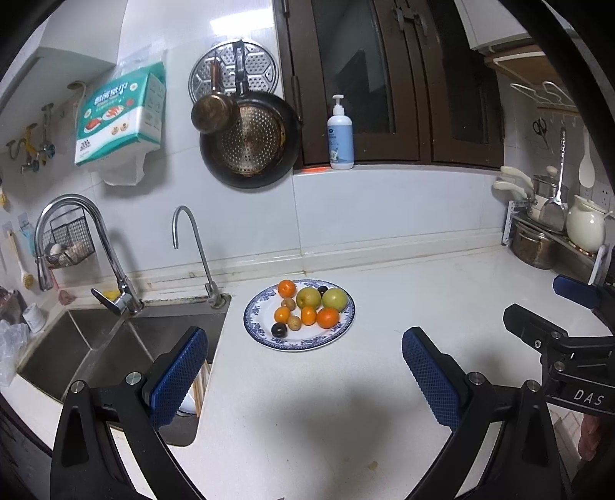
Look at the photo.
Of the fruits at <308, 308> and the surface at <126, 320>, the one sitting further away is the surface at <126, 320>.
A straight line from the plate at <261, 333> to the sink at <115, 345> would be 394 mm long.
The image puts the plate at <261, 333> at a depth of 412 mm.
The distance between the lens and the surface at <292, 371> is 339 mm.
As far as I can tell, the surface at <327, 183> is 531 mm from the camera.
